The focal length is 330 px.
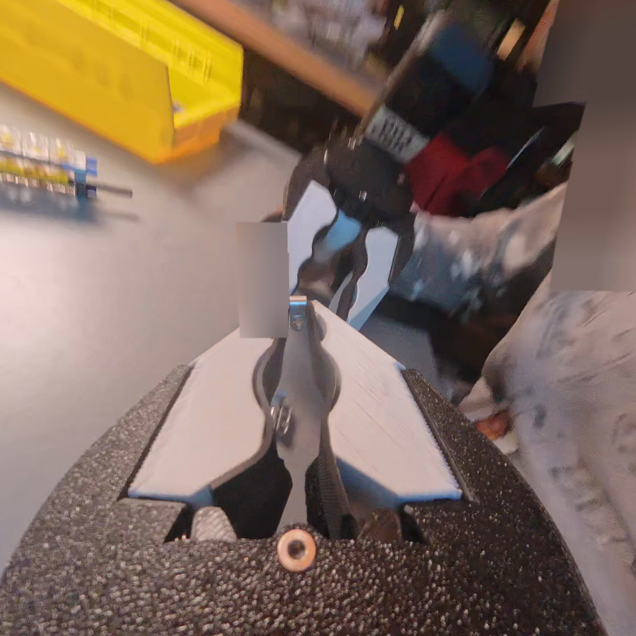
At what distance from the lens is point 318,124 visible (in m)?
0.65

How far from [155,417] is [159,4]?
0.60m

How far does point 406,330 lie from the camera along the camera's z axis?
392mm

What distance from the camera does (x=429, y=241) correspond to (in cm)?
36.5

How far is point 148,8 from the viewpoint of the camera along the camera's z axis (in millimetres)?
459

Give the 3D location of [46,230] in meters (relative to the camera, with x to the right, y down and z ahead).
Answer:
(-0.207, -0.066, 0.248)

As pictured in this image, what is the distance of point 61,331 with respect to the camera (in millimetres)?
200

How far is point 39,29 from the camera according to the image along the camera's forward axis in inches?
12.39

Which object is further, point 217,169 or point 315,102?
point 315,102

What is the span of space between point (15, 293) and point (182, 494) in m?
0.22

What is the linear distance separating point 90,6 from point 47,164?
1.245ft

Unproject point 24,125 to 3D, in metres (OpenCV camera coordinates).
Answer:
(-0.283, -0.184, 0.320)

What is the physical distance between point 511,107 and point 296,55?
0.92m

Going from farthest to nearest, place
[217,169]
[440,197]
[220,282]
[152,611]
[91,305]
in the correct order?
[440,197] > [217,169] > [220,282] > [91,305] > [152,611]

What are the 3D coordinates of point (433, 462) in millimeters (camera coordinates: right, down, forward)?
(24, 31, 69)

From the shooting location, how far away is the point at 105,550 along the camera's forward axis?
0.05 m

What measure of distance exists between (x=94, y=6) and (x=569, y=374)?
2.297 ft

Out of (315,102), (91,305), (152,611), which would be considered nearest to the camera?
(152,611)

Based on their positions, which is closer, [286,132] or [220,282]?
[220,282]

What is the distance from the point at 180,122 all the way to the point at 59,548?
40.5cm

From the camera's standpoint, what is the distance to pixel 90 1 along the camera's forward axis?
18.11 inches

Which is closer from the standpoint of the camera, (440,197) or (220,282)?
(220,282)

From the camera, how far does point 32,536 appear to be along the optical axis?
54mm
